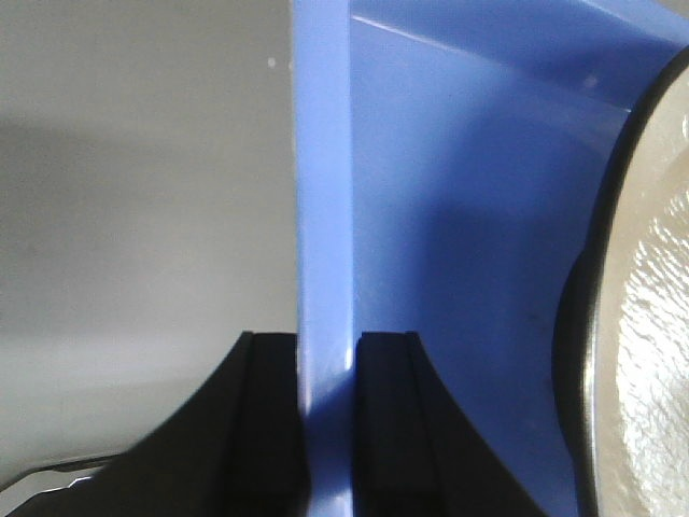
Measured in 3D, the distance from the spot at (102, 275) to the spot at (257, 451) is 106 cm.
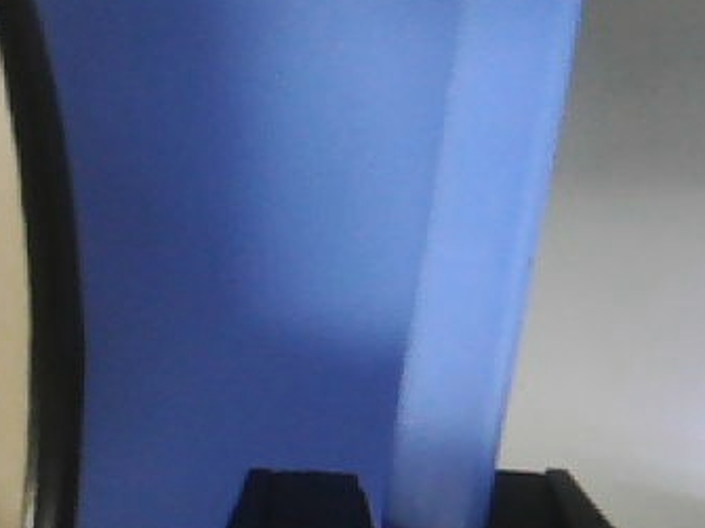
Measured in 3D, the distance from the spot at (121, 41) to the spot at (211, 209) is 3 cm.
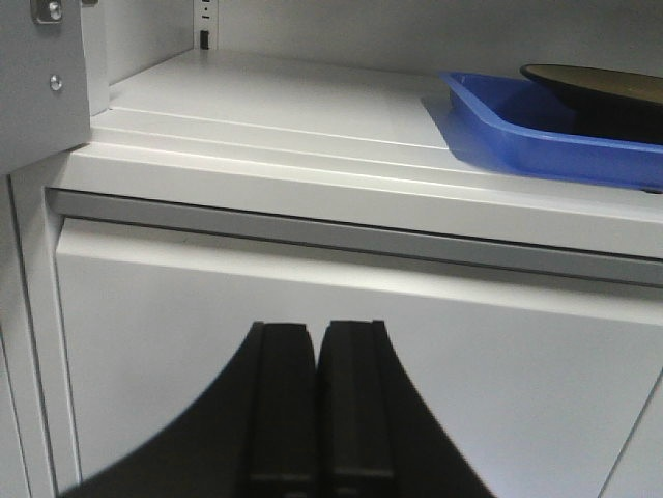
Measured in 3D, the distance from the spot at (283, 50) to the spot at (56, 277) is 50 cm.
